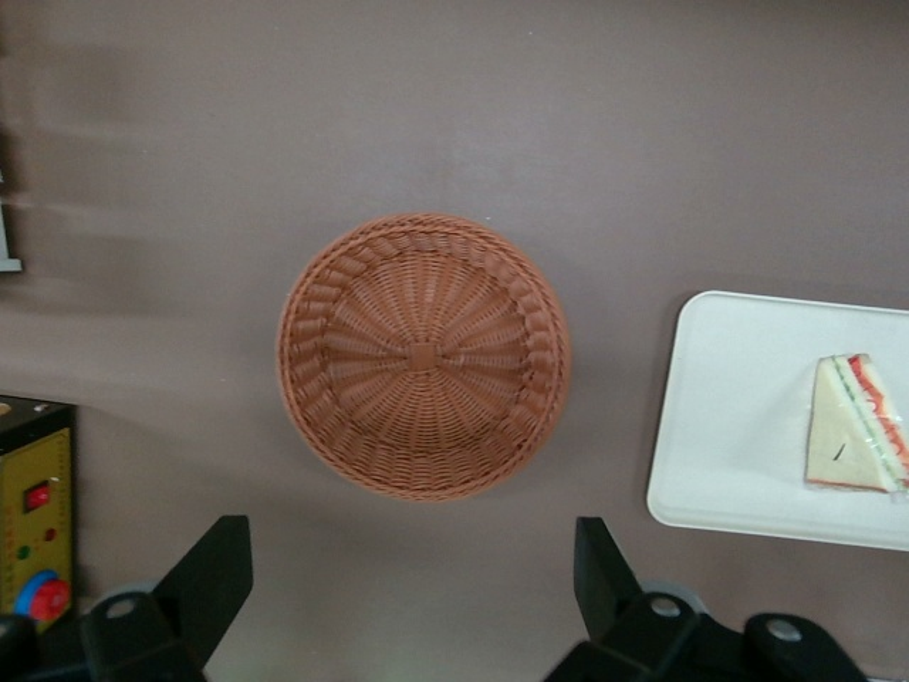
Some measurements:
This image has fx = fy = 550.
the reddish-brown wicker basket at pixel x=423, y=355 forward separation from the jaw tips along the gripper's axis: 0.43 metres
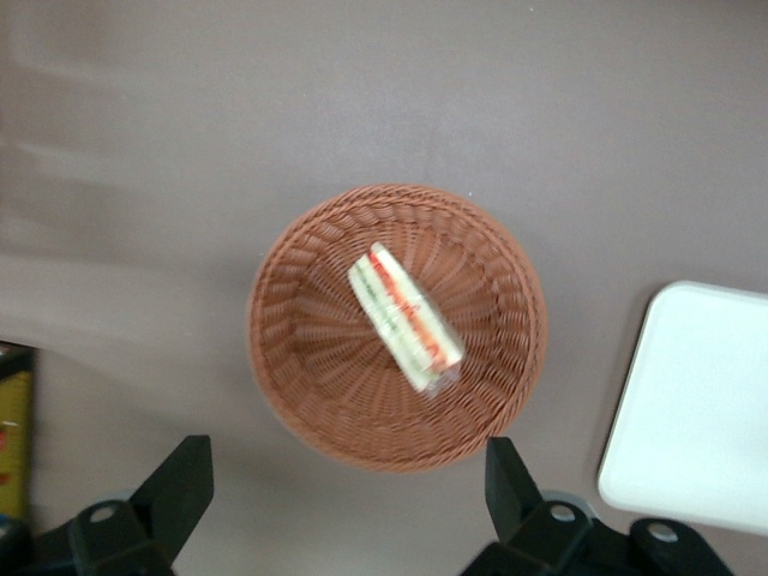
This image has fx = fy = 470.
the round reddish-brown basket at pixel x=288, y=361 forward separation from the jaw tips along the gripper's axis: 0.33 metres
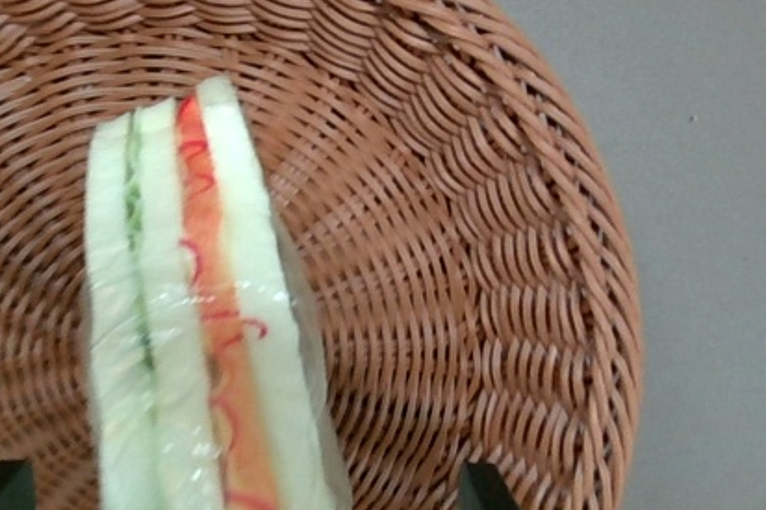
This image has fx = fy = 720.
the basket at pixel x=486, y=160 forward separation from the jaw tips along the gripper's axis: 0.07 metres
